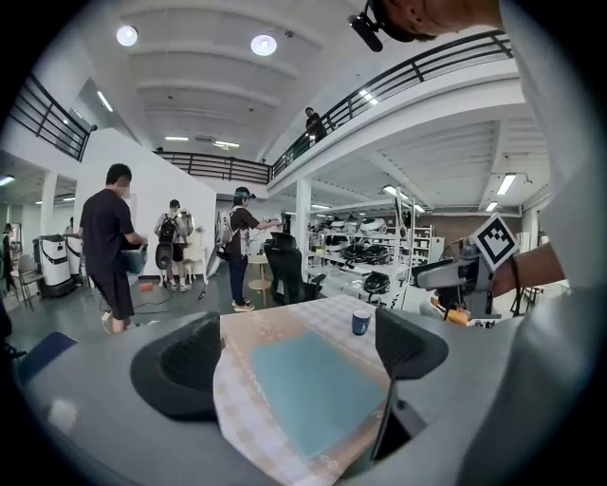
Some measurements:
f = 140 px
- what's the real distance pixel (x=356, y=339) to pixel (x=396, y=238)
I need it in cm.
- approx. 133 cm
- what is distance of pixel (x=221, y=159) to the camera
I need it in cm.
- approx. 416 cm
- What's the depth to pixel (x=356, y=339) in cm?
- approx. 49 cm
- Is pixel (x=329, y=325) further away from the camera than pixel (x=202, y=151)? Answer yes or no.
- no
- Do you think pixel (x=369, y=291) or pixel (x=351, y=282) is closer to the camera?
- pixel (x=369, y=291)
